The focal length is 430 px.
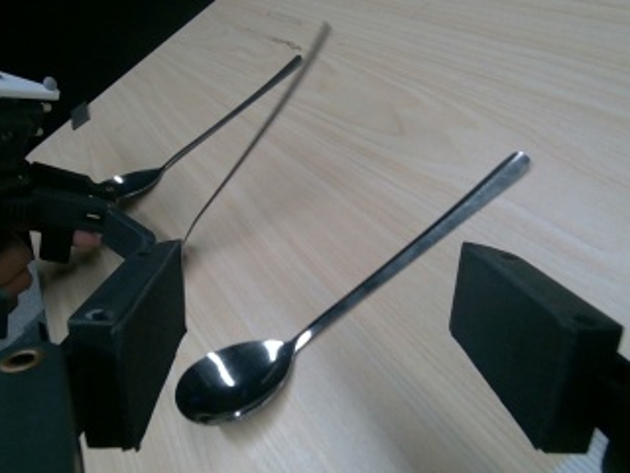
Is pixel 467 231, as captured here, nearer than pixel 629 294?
No

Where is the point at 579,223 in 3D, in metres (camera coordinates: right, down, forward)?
(0.102, -0.005, 0.174)

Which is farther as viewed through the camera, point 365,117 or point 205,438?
point 365,117

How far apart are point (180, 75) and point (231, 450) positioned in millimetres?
338

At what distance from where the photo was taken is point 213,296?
0.22 metres

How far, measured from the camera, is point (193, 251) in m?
0.25

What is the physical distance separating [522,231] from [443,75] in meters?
0.12

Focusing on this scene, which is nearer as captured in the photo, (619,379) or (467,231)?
(619,379)

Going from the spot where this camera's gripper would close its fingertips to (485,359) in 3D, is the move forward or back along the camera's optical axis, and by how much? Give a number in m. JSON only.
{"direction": "back", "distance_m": 0.023}

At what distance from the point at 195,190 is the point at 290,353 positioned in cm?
14.4

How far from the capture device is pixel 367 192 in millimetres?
224

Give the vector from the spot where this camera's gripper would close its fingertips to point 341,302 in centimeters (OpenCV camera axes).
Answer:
(1.3, 2.3, 7.9)

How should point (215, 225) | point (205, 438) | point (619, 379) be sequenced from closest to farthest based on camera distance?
point (619, 379) < point (205, 438) < point (215, 225)

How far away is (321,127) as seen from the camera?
268 mm

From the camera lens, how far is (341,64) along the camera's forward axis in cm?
30.0

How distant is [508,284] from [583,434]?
1.02 inches

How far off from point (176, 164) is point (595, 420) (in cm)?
29.2

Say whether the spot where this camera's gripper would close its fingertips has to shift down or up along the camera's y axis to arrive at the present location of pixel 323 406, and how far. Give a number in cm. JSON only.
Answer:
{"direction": "down", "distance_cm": 6.0}

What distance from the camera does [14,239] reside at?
248 mm

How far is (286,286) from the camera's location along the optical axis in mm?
209

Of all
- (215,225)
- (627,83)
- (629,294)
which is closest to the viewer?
(629,294)

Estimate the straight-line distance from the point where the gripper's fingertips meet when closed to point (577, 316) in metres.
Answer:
0.06

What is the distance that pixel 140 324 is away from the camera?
72 millimetres

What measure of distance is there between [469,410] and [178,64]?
1.296 ft

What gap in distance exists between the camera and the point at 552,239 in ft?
0.57

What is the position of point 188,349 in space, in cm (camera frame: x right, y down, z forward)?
(-6.4, 5.7, 20.9)

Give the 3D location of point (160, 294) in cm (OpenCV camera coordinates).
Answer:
(-3.0, 1.1, 8.1)
